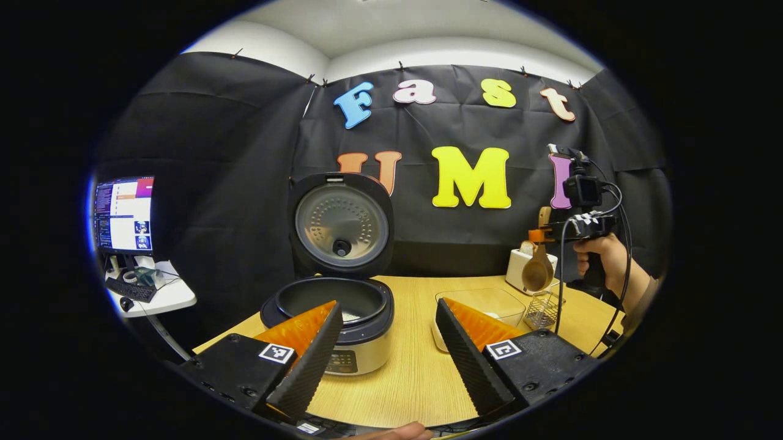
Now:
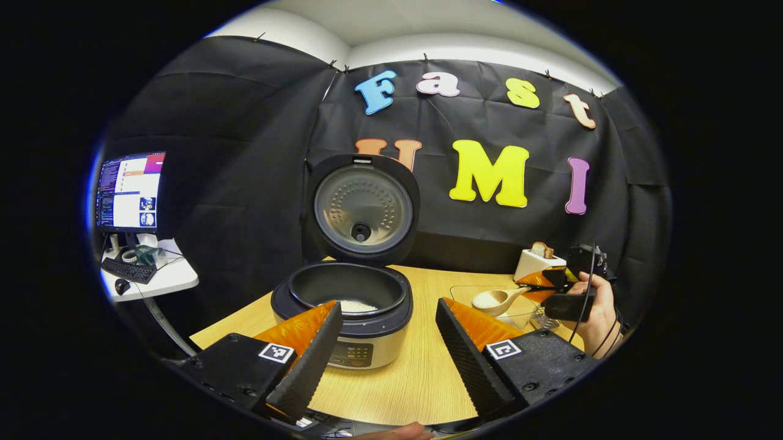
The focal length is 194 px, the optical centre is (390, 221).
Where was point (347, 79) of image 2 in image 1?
[326, 93]
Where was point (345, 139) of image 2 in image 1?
[327, 154]
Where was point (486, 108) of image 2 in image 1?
[462, 112]
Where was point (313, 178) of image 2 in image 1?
[293, 198]
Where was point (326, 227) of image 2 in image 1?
[308, 244]
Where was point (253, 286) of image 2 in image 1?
[251, 304]
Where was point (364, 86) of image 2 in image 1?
[343, 100]
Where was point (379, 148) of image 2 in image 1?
[360, 161]
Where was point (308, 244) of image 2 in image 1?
[297, 261]
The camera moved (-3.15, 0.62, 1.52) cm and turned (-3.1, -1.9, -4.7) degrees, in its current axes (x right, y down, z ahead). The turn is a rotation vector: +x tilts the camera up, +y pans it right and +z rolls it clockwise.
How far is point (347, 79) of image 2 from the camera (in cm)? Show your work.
Match in image 1: (326, 93)
Lens distortion: too large to triangulate
Estimated depth ≈ 83.6 cm
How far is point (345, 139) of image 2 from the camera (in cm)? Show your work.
Match in image 1: (327, 154)
Lens distortion: too large to triangulate
Estimated depth ≈ 84.1 cm
